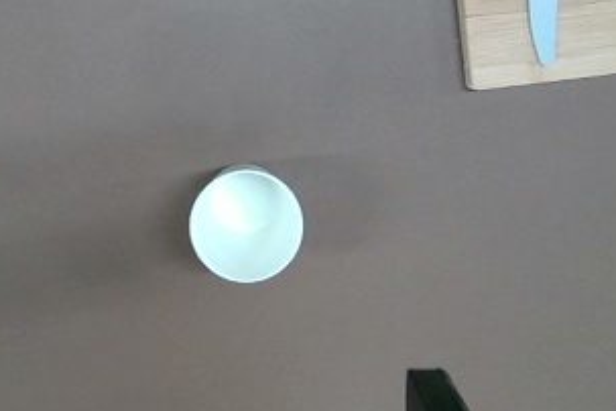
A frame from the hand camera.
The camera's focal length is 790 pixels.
> For a two-finger grasp, how wide is the cup? [cm] Format: JSON
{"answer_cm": 7.5}
